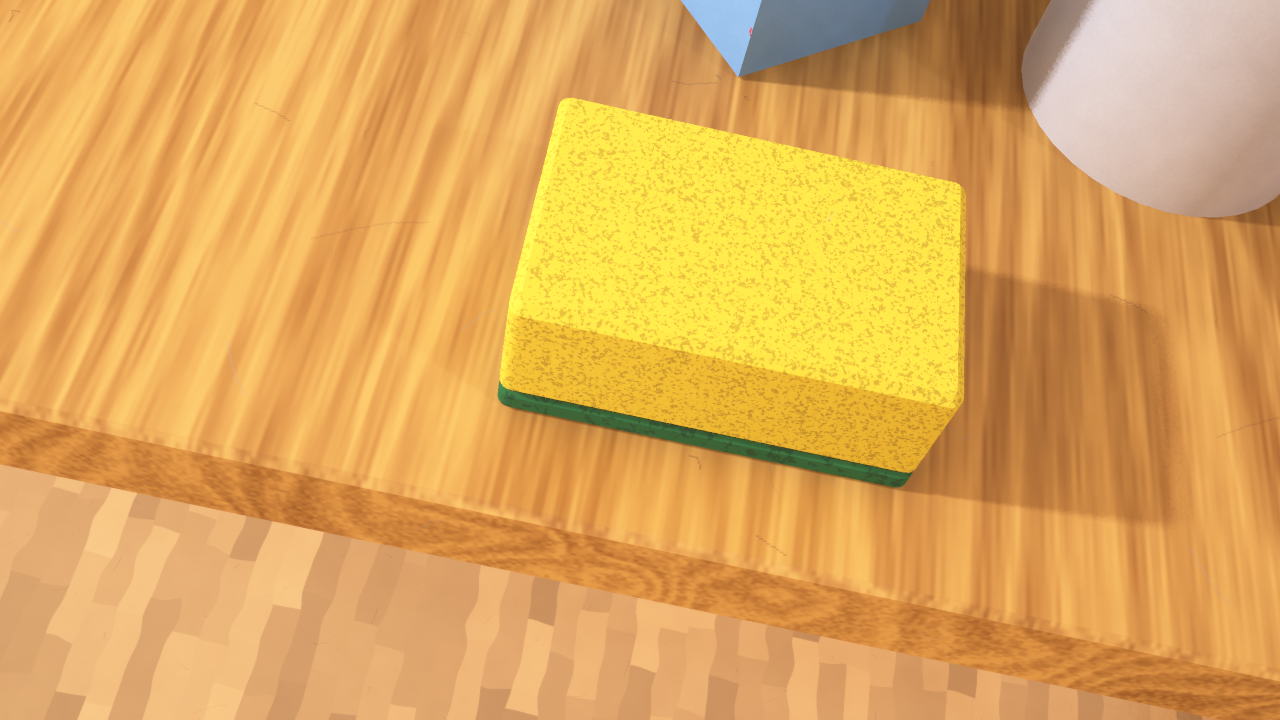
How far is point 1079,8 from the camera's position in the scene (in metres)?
0.334

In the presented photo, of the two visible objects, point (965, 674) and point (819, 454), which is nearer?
point (819, 454)

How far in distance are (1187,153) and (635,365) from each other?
0.162 m

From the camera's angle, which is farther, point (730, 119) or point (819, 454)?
point (730, 119)

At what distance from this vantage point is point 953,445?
297mm

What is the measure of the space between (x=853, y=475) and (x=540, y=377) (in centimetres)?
7.2

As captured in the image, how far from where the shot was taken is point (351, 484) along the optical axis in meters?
0.271

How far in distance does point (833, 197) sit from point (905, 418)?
0.051m

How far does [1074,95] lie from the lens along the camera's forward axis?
1.121 ft

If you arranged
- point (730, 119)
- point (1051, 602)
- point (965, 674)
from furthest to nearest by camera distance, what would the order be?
1. point (965, 674)
2. point (730, 119)
3. point (1051, 602)

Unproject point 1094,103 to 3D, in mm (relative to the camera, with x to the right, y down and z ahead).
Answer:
(116, -66, 337)

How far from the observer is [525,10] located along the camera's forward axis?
1.150 ft

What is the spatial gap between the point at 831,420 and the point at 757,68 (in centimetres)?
12.1

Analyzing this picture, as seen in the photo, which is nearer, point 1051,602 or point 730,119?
point 1051,602

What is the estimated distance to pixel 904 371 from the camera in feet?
0.851

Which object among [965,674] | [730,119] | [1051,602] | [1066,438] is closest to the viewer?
[1051,602]

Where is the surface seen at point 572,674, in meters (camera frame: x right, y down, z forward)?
(-0.045, 0.210, 0.878)

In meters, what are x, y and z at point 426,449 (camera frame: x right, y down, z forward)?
(-0.045, 0.019, 0.276)

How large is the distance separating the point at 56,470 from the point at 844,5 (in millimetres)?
224

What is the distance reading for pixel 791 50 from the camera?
0.351 m

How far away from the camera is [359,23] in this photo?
338 mm

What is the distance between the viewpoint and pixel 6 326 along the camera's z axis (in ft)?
0.906
